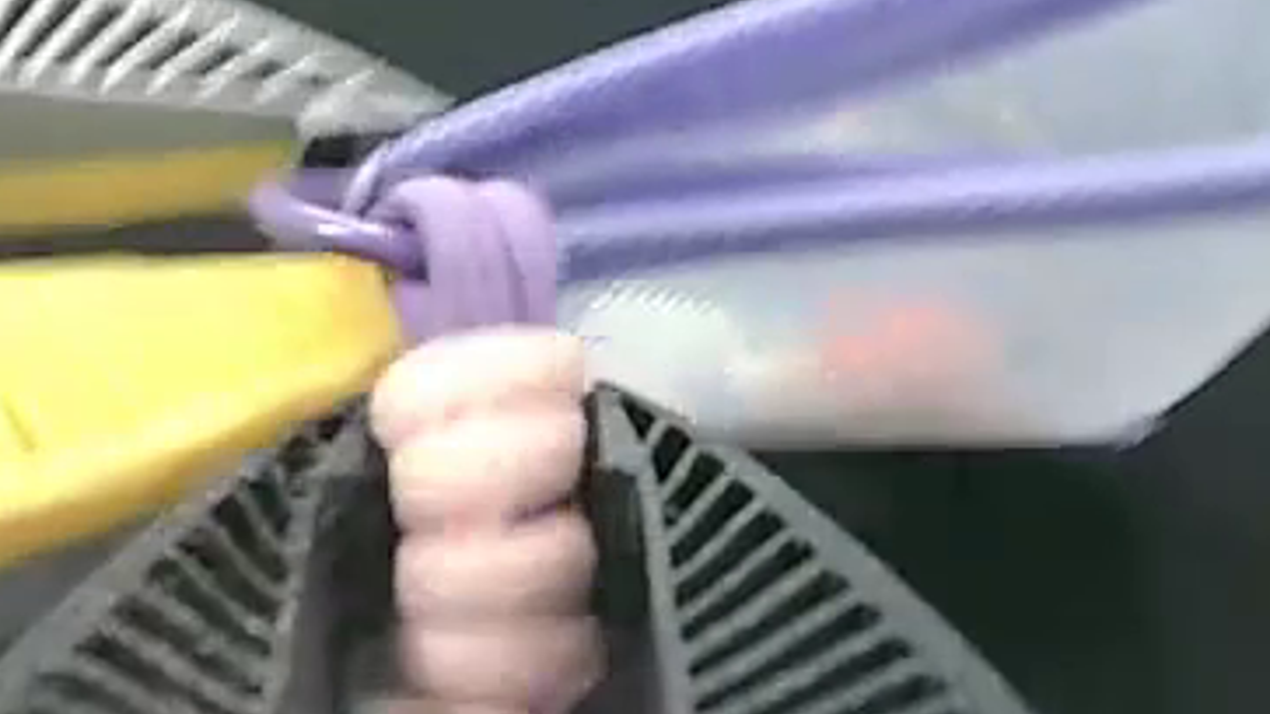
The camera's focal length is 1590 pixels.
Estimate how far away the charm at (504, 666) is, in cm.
12.2
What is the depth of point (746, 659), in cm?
9.6
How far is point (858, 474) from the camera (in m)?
0.304
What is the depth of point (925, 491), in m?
0.302
